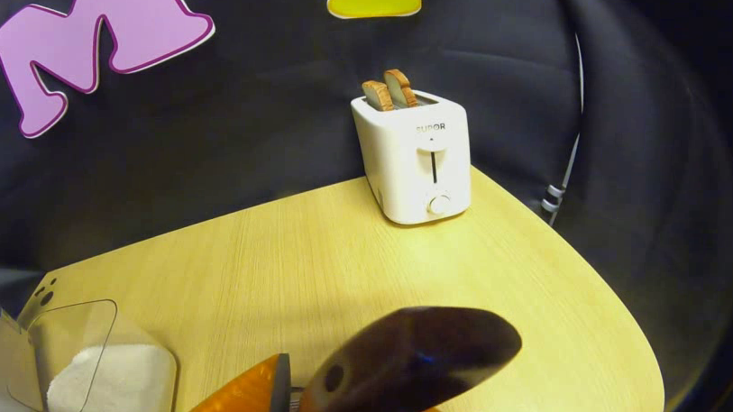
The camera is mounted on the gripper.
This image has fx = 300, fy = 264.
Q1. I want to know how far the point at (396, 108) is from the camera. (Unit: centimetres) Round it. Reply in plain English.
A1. Along the camera's viewing axis, the point at (396, 108) is 38 cm out.

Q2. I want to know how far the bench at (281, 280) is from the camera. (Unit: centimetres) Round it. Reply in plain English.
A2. Along the camera's viewing axis, the bench at (281, 280) is 33 cm out.

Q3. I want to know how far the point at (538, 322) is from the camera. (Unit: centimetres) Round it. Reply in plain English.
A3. Along the camera's viewing axis, the point at (538, 322) is 23 cm out.

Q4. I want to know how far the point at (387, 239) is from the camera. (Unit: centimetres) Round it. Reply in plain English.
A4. Along the camera's viewing axis, the point at (387, 239) is 38 cm out.

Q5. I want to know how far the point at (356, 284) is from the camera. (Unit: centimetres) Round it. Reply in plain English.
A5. Along the camera's viewing axis, the point at (356, 284) is 32 cm out.

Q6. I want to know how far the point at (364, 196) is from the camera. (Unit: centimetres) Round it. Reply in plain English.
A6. Along the camera's viewing axis, the point at (364, 196) is 48 cm out.

